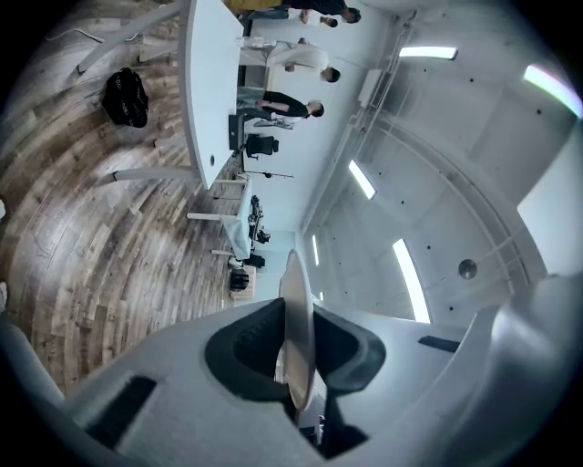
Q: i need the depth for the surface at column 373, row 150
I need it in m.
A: About 2.922 metres from the camera.
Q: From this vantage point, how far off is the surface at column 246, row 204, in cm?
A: The surface at column 246, row 204 sits about 183.6 centimetres away.
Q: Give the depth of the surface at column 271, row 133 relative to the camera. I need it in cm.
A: 313.6 centimetres or so.
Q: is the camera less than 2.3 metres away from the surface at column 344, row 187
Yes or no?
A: No.
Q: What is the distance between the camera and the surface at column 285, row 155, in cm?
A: 364.4 centimetres.
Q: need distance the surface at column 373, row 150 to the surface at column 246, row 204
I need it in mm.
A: ~3426 millimetres
